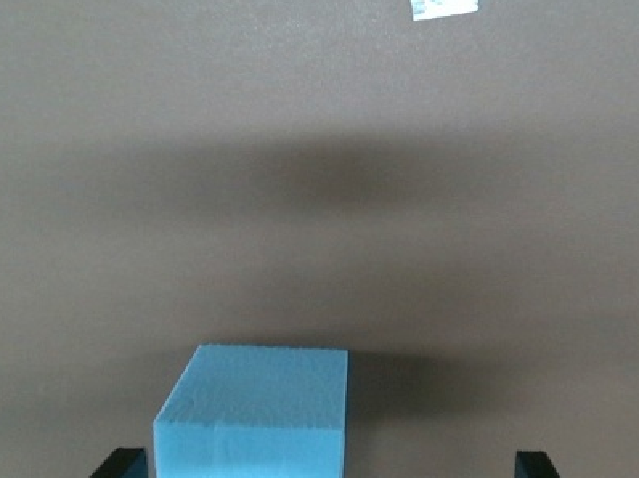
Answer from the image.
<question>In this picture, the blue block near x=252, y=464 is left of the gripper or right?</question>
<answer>left</answer>
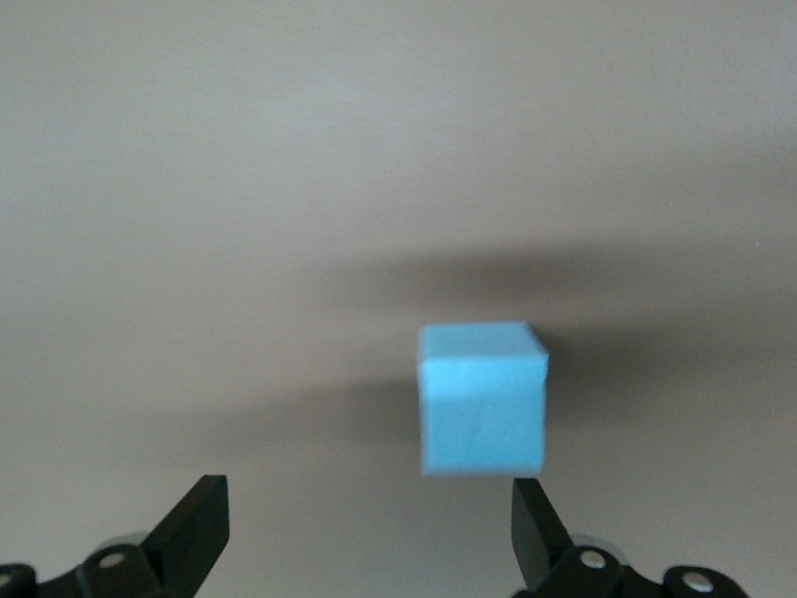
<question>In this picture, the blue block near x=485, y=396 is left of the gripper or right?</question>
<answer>right</answer>
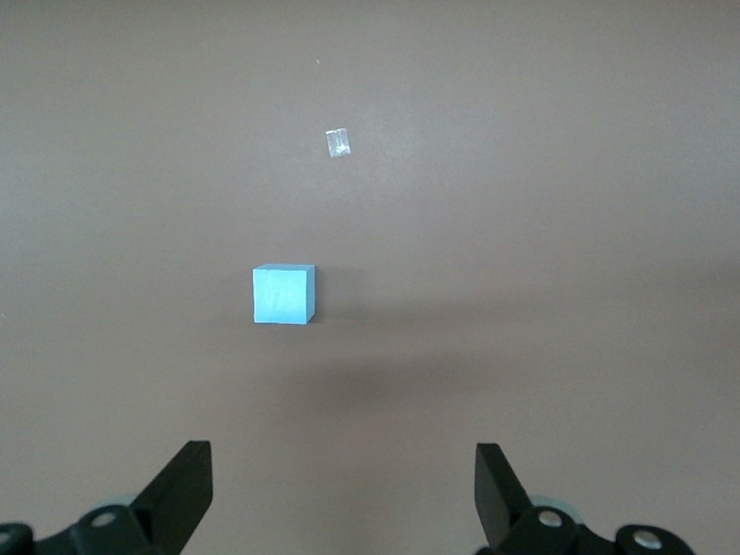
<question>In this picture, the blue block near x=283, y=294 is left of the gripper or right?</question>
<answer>left</answer>
